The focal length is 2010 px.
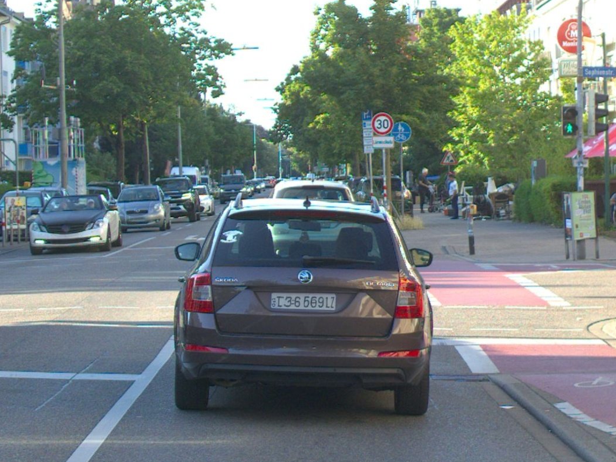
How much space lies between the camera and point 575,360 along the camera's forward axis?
18.4 m

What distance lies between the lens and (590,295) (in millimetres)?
25876

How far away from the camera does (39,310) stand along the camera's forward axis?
78.8 feet

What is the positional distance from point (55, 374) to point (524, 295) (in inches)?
431

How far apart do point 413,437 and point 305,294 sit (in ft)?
3.70

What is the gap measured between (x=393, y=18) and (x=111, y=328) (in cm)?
3822

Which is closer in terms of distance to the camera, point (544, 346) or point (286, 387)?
point (286, 387)

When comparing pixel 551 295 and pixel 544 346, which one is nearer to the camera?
pixel 544 346

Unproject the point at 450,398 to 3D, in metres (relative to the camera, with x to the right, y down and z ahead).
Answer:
(1.08, 1.26, 15.28)

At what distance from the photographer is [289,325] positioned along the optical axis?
12.5 meters

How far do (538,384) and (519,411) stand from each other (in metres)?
1.87

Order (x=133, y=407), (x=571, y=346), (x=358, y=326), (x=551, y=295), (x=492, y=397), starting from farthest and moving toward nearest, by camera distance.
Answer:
(x=551, y=295)
(x=571, y=346)
(x=492, y=397)
(x=133, y=407)
(x=358, y=326)

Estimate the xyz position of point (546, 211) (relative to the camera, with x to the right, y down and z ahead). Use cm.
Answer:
(691, -57, 5822)

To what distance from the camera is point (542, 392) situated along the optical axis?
611 inches

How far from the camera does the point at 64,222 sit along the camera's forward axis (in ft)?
152

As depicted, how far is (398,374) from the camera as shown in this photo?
40.7ft

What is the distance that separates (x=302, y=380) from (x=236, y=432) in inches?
22.7

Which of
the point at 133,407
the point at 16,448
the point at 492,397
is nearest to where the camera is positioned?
the point at 16,448

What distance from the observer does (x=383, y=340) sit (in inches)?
493

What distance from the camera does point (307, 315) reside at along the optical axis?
12287 millimetres

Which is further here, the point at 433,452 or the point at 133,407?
the point at 133,407

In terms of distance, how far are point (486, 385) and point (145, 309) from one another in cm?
825

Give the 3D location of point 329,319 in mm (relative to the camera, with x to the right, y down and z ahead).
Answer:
(135, 542, 12463)
